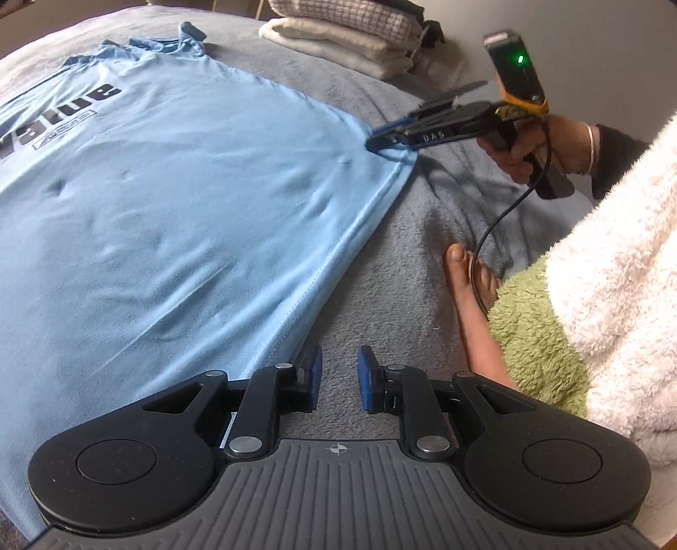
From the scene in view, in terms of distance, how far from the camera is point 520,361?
0.139m

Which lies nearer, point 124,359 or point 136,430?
point 136,430

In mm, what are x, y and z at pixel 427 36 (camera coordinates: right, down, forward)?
(424, -1175, 1167)

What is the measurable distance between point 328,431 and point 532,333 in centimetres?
11.7

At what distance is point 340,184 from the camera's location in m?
0.267

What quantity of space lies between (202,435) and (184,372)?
91mm

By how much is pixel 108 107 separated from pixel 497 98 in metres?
0.379

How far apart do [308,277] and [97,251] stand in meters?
0.140

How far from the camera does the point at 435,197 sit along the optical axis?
30.6 centimetres

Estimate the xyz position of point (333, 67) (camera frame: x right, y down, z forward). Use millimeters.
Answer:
(-10, -368, 464)

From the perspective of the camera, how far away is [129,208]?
18.2 centimetres

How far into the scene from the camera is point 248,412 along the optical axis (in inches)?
2.91

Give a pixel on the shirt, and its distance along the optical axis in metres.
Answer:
(169,220), 0.189 metres

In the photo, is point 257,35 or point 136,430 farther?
point 257,35

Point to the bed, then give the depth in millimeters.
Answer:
[393, 288], 229 millimeters

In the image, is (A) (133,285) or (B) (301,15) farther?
(B) (301,15)

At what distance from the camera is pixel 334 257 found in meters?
0.217

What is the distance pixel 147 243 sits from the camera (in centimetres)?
17.4

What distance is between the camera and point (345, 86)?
16.20 inches
